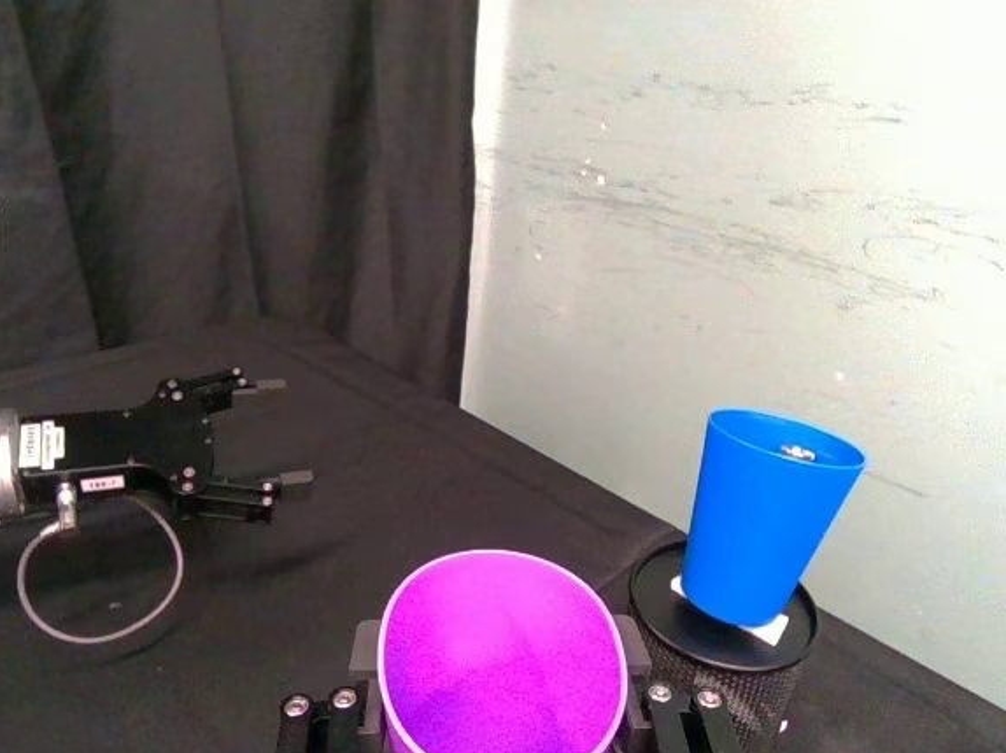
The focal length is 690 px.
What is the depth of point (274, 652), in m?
0.407
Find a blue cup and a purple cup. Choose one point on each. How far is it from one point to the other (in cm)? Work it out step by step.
Blue cup: at (779, 477), depth ≈ 26.5 cm
Purple cup: at (502, 652), depth ≈ 16.9 cm
Gap across the image ≈ 12.0 cm
Depth gap = 26.5 − 16.9 = 9.6 cm
Straight-line distance = √(gap across the image² + depth gap²) = √(12.0² + 9.6²) = 15.4 cm
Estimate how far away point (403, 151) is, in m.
0.881
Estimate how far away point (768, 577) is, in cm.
28.4
